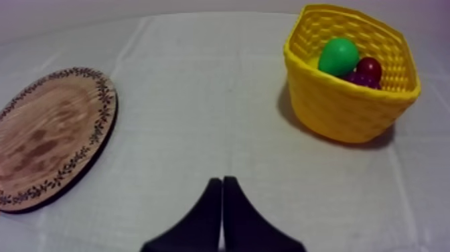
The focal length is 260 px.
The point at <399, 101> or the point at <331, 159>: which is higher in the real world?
The point at <399, 101>.
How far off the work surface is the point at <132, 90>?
0.0 centimetres.
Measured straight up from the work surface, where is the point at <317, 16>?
8.4 centimetres.
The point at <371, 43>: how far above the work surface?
5.7 centimetres.
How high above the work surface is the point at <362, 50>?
4.0 centimetres.
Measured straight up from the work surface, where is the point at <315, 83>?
8.9 centimetres.
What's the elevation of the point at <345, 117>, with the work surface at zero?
5.4 centimetres.
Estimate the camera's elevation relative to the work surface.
26.1 centimetres.
